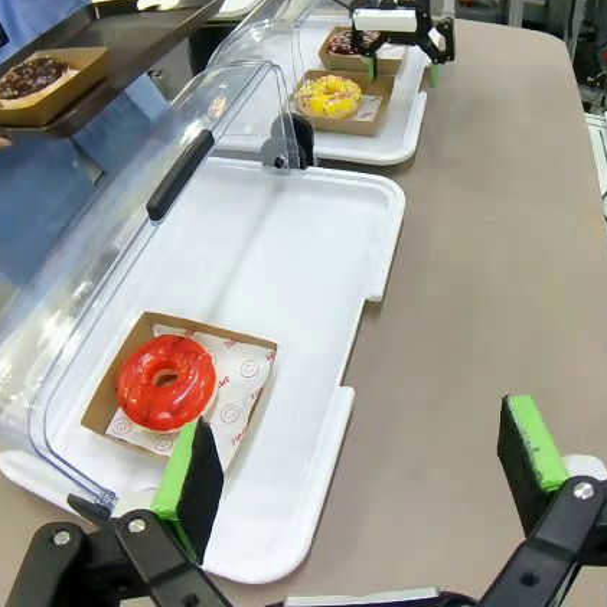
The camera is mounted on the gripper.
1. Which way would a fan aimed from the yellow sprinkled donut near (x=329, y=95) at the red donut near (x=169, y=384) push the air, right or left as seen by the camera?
left
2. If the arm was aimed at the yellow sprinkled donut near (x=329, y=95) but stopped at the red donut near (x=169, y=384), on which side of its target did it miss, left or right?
left
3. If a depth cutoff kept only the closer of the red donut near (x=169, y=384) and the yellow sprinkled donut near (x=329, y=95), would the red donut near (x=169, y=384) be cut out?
no
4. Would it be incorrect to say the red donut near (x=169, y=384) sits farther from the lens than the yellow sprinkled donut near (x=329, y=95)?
yes
